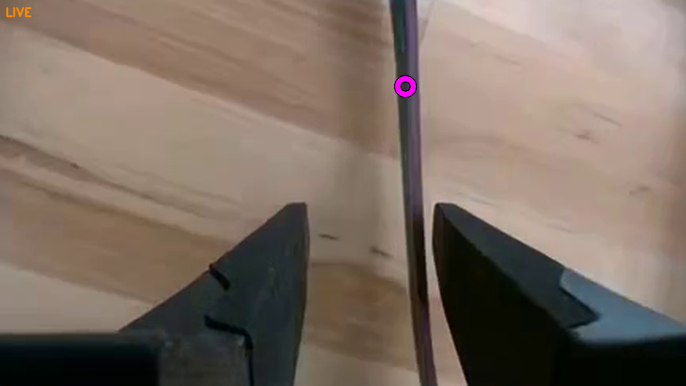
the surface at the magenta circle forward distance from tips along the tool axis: 24 mm
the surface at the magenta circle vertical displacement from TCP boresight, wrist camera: 23 mm up
